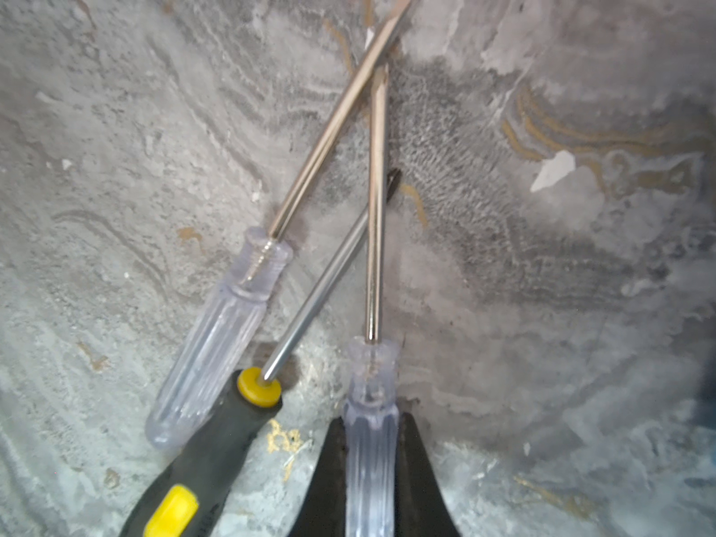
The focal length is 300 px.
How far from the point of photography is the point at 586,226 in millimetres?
83

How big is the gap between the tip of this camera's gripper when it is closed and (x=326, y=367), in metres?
0.022

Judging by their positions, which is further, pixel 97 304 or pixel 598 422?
pixel 97 304

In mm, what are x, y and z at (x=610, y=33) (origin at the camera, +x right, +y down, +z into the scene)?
(66, -57, 76)

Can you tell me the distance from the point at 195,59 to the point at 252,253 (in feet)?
0.196

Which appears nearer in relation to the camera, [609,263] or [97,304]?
[609,263]

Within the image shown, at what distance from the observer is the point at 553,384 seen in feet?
0.295

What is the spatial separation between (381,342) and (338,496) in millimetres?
41

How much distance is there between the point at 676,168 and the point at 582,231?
27 mm

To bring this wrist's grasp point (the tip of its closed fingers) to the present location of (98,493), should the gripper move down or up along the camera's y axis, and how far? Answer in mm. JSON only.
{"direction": "down", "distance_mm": 38}

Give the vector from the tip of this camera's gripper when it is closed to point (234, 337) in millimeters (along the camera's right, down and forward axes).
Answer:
(-41, -28, 3)

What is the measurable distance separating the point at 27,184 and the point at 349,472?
0.478 ft

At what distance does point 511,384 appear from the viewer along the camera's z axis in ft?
0.302

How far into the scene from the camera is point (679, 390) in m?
0.084

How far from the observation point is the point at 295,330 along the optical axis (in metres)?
0.100

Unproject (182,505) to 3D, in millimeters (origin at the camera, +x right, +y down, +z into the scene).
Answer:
(-53, 68, 93)

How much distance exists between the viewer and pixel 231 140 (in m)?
0.096

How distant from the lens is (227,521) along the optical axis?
0.117 m

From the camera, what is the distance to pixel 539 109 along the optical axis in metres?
0.081

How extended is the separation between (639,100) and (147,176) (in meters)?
0.148

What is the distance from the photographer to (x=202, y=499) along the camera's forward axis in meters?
0.094

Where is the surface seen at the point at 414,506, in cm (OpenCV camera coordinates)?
(1.1, 4.5, 6.1)

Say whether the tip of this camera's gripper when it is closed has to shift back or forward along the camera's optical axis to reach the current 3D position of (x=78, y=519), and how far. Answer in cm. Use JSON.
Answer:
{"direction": "forward", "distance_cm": 3.5}

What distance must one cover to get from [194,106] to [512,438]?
14.2 cm
